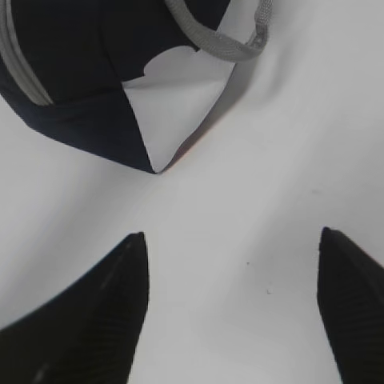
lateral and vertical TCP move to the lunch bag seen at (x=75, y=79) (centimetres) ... 10 to the left / 3 up
